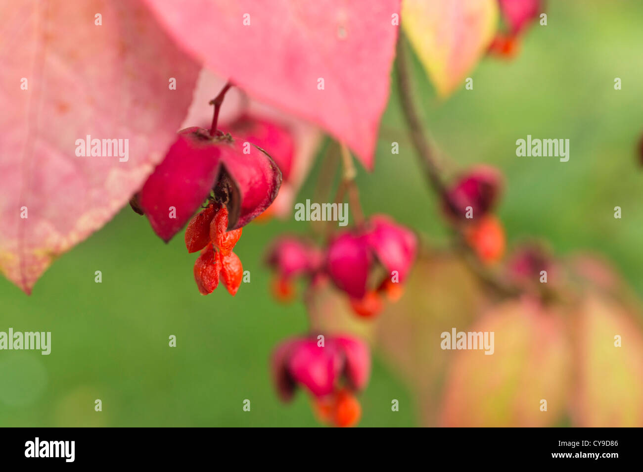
[request] The fruit stalk at x=218, y=107 vs the blurred orange berry at x=338, y=409: is the first one nearer the camera?
A: No
B: Yes
[reply] B: Yes
[request] The thin branch at x=434, y=168 or the red seed capsule at x=207, y=270: which one is nearer the camera?
A: the red seed capsule
B: the thin branch
[reply] A: the red seed capsule
[request] Tell me the distance from the camera to the spot at x=74, y=41.
A: 18.0in
B: 8.8in
C: 4.3in
D: 36.7in
[reply] C: 4.3in
